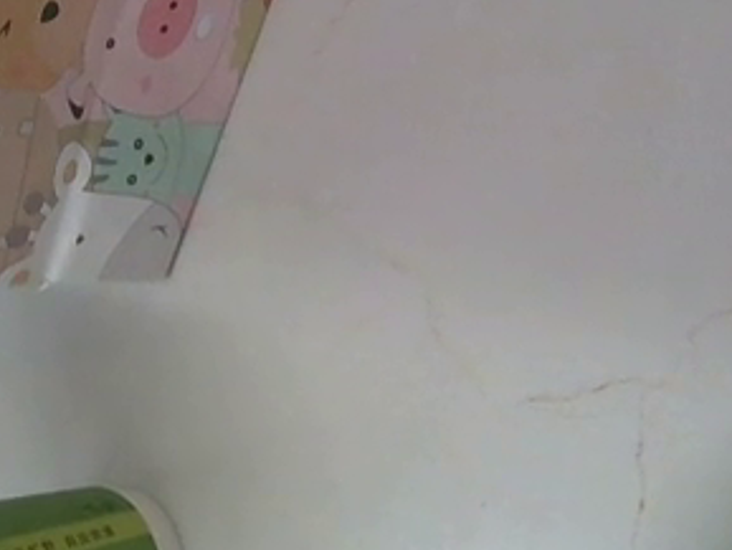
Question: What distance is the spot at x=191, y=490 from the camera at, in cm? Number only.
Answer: 38.6

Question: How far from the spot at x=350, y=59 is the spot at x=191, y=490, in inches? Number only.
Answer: 6.8

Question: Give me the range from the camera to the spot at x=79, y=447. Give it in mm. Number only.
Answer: 423

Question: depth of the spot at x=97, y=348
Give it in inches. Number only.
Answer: 16.3

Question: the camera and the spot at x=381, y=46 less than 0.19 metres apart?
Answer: No.

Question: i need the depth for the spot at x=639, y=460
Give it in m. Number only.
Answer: 0.281

